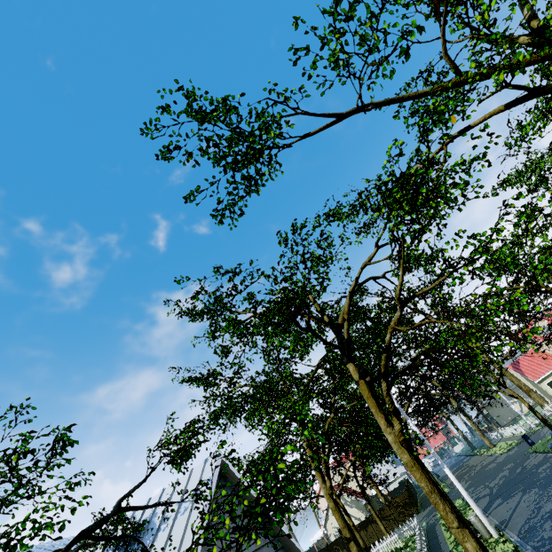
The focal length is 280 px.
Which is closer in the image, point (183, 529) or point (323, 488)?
point (183, 529)

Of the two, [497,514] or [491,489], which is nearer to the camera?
[497,514]

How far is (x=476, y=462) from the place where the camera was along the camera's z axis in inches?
1527

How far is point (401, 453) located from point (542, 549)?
7.72 metres

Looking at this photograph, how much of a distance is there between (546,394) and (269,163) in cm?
5351

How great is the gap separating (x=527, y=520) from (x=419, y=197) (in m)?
17.5

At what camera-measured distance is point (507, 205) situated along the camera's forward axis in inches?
244

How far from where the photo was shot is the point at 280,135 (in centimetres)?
848

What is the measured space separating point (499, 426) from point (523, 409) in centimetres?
531

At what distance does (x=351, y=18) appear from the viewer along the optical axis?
15.3 feet

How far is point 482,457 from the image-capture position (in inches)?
1561

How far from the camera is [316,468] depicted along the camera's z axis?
11.8 ft

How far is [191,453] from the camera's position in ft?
20.0

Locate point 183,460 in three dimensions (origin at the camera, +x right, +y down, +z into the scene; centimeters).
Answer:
(-188, 375, 585)

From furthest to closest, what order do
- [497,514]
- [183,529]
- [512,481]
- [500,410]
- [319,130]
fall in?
[500,410]
[512,481]
[497,514]
[319,130]
[183,529]

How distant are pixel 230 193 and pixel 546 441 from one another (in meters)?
33.4

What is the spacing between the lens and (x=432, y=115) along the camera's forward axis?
697 centimetres

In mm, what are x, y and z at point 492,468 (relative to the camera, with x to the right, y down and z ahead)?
(22242, 19617, 28913)

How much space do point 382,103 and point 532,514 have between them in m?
20.0

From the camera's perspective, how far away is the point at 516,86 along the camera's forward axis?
8027mm

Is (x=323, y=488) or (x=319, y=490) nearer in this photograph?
(x=323, y=488)

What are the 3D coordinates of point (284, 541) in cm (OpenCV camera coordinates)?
(25, 756, 815)

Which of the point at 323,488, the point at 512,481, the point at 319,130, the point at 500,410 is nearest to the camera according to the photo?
the point at 319,130
